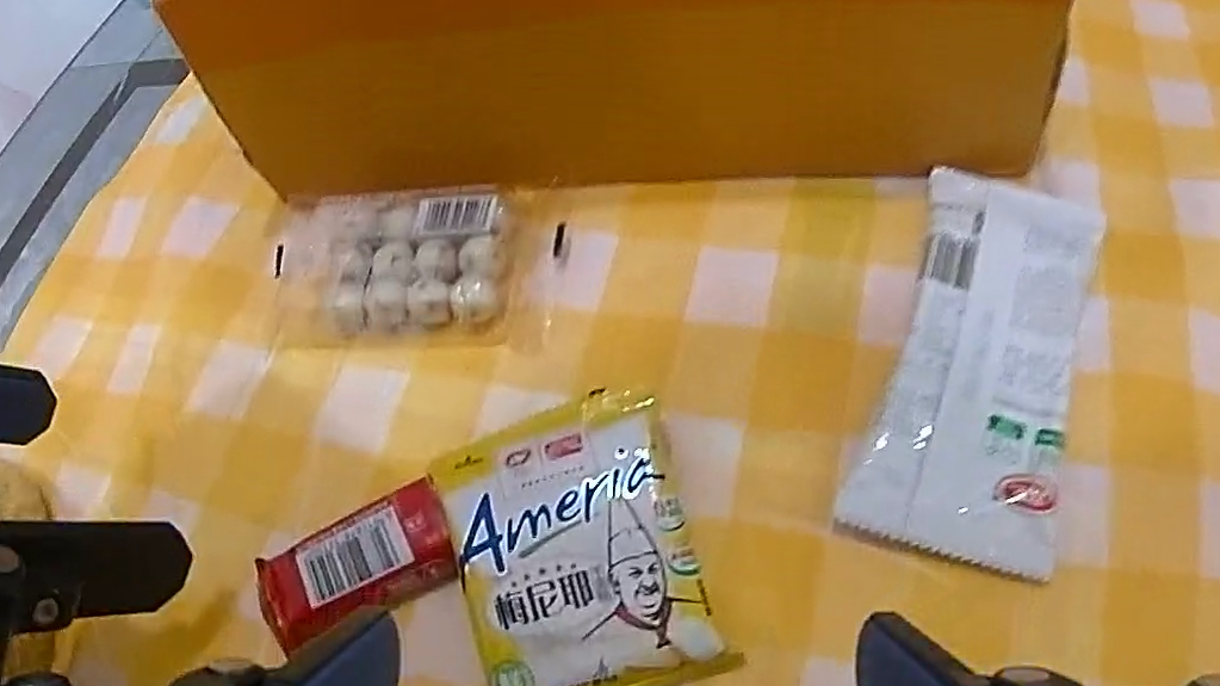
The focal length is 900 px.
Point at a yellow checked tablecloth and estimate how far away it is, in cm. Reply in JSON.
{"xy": [1215, 276], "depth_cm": 26.0}
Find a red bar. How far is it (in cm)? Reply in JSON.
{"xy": [359, 556], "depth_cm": 24.9}
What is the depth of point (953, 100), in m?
0.266
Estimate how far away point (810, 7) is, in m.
0.241
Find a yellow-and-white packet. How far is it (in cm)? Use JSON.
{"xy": [592, 550], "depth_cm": 23.2}
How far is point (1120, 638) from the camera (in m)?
0.213
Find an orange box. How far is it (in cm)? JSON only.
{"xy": [644, 49], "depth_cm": 26.1}
